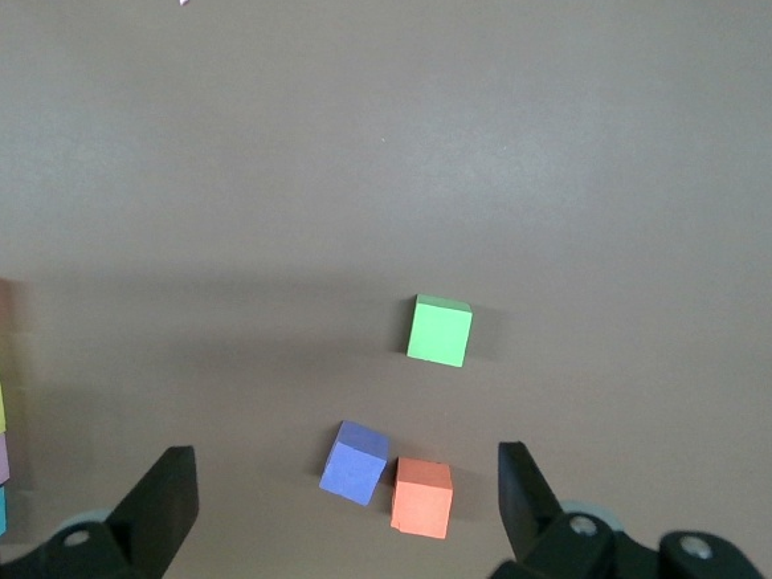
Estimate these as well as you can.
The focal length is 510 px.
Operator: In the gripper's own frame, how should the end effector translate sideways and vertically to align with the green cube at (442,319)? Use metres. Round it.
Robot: right: 0.08 metres; down: 0.04 metres
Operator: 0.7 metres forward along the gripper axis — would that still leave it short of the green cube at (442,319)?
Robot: nope
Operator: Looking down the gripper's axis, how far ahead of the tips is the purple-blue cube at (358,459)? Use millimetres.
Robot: 375 millimetres
